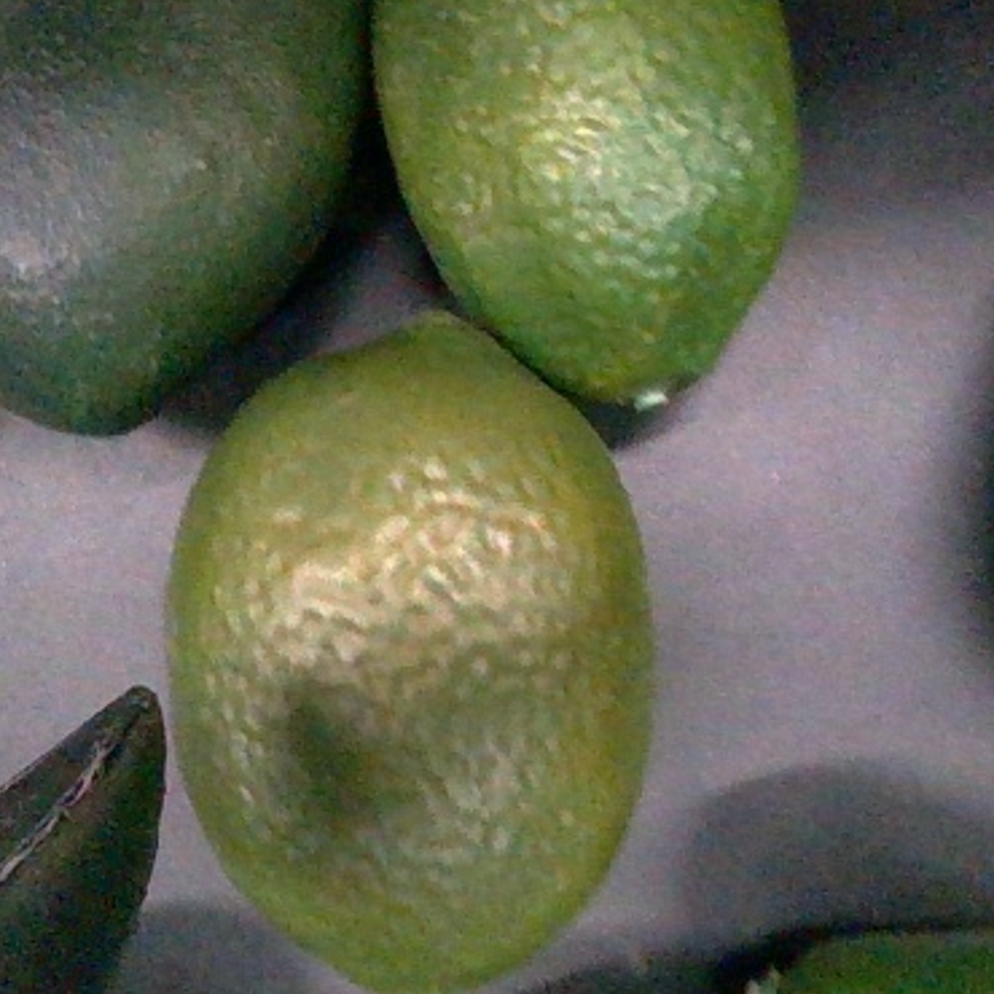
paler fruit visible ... Yes.
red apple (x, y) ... Can't see any red apple.
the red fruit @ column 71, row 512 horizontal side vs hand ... Not in this picture.
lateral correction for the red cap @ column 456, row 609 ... No red cap in this image.
